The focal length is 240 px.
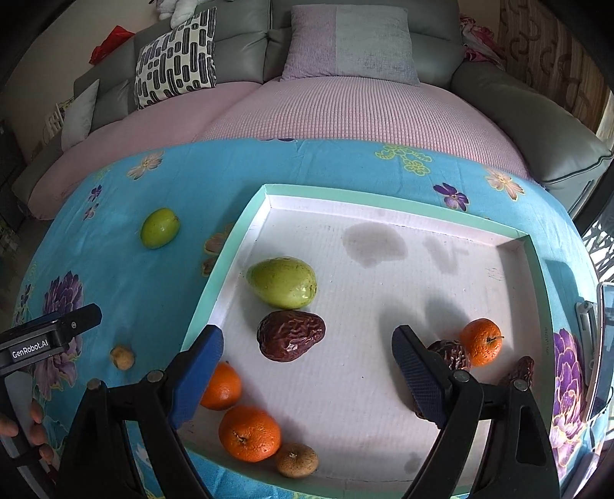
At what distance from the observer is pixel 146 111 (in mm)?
583

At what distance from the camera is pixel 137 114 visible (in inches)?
23.54

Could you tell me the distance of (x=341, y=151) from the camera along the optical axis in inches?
11.51

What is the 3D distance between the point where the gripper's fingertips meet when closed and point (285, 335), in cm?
1.9

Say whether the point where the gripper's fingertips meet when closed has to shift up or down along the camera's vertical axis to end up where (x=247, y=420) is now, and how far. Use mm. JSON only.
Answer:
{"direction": "down", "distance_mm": 55}

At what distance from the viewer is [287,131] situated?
0.363 meters

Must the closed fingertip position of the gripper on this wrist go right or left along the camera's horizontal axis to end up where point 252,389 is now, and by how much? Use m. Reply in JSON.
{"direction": "left", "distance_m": 0.039}

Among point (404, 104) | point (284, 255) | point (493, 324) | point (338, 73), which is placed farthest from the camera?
point (338, 73)

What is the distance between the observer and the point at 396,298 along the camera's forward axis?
17.8cm

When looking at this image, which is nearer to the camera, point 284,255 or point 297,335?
point 297,335

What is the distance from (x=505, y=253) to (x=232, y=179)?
1.119 ft

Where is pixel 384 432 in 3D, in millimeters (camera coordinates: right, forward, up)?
(54, 125, -116)

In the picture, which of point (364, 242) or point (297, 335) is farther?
point (364, 242)

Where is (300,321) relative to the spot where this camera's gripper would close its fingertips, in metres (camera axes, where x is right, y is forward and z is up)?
(-0.004, 0.019, 0.000)

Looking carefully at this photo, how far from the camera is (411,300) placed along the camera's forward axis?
0.176 m

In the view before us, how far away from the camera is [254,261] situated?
0.679 feet

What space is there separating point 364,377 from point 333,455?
62mm

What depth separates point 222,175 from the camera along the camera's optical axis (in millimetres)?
287

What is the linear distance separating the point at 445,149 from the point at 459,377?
39.1 centimetres

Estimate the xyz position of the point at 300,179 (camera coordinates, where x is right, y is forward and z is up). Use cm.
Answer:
(-0.6, 26.5, 9.9)

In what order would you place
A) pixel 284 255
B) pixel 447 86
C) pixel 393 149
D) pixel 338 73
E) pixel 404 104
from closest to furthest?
pixel 284 255
pixel 393 149
pixel 404 104
pixel 338 73
pixel 447 86

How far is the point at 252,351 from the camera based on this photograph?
16.4 cm

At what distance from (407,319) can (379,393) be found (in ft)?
0.200

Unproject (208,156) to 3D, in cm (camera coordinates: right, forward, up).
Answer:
(-15.0, 31.6, 16.6)

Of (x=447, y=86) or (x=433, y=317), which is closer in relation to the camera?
(x=433, y=317)

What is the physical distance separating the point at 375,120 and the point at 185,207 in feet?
1.133

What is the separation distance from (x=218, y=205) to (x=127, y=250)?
0.438 feet
